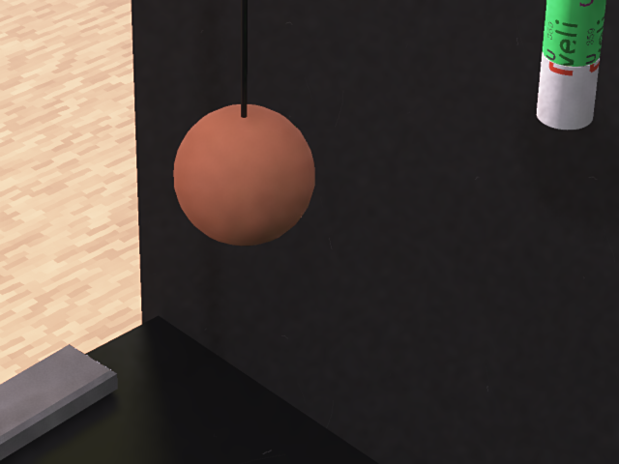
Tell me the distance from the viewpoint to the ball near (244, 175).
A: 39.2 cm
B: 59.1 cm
B
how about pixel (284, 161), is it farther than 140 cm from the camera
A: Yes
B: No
B
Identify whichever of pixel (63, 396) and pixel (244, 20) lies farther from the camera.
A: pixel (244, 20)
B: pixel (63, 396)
B
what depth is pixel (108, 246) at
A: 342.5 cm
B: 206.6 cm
B
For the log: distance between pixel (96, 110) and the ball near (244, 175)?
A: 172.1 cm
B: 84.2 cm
A
